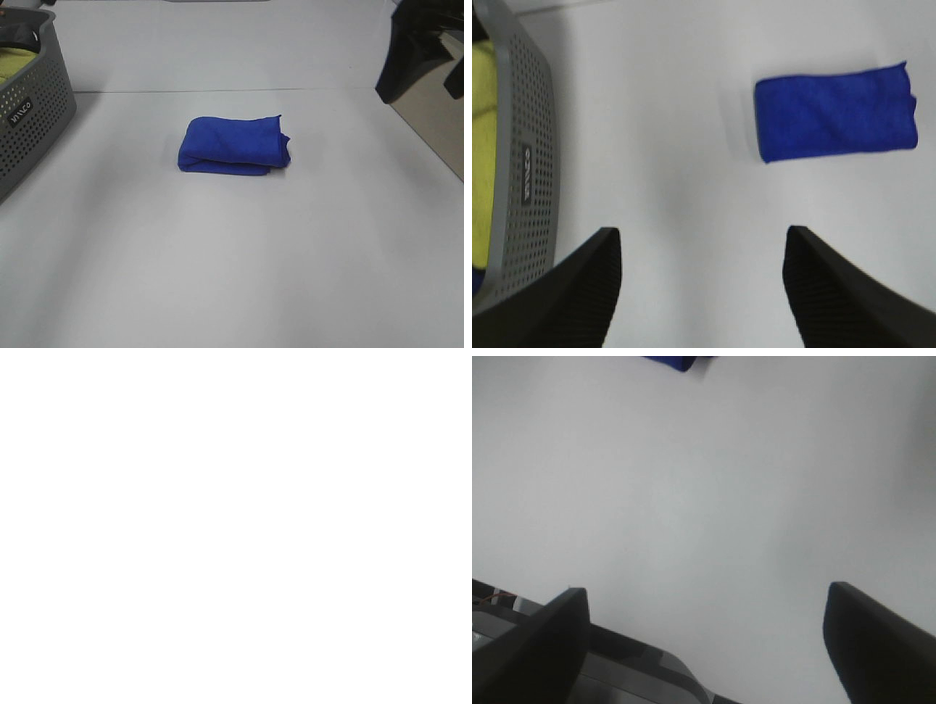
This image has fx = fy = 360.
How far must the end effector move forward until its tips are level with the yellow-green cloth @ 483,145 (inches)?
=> 7.5
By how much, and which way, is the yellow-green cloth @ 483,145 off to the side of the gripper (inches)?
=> left 7.2
